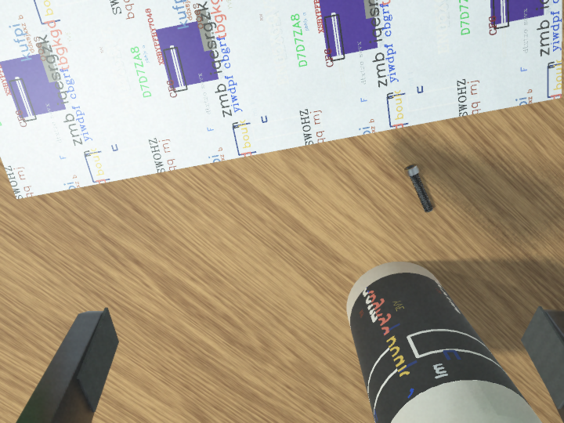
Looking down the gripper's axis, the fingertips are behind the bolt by 139 millimeters.
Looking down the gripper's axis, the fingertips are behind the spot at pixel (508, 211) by 139 millimeters.
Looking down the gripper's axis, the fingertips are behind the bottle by 49 millimeters.
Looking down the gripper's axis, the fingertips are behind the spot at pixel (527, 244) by 132 millimeters.
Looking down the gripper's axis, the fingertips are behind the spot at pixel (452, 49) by 167 millimeters.
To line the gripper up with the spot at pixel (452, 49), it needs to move 79 millimeters right.
